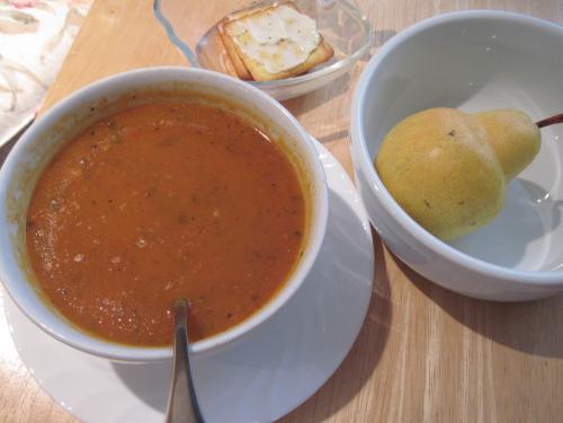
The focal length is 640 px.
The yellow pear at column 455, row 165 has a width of 6.4 centimetres.
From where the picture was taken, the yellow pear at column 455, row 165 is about 32.5 centimetres away.
